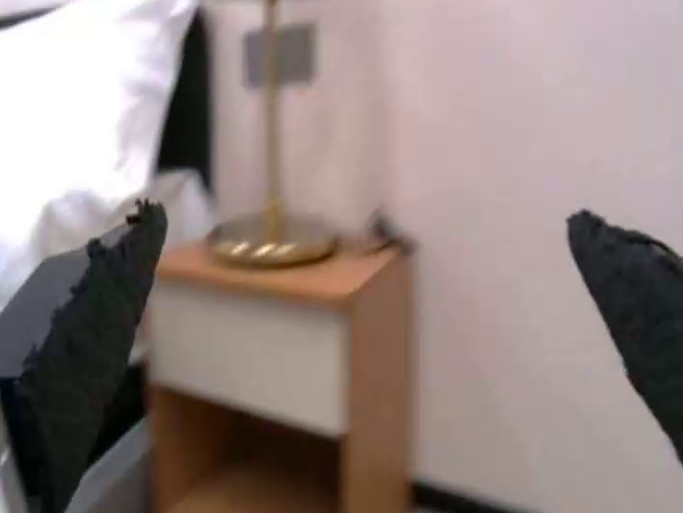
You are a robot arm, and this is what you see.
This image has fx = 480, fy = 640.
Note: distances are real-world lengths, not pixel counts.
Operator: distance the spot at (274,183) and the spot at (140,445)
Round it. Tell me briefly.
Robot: Roughly 43cm.
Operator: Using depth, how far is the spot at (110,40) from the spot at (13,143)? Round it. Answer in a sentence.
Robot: I get 24cm.
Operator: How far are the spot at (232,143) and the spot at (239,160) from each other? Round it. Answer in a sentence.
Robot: That's roughly 4cm.
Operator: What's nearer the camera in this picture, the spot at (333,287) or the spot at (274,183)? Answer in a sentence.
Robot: The spot at (333,287) is nearer the lens.
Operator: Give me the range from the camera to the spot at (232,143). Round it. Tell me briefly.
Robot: Looks like 110cm.
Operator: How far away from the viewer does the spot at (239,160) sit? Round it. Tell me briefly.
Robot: Maybe 110cm.
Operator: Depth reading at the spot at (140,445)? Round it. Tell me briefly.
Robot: Looks like 86cm.
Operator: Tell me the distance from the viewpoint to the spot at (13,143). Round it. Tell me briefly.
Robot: Around 85cm.
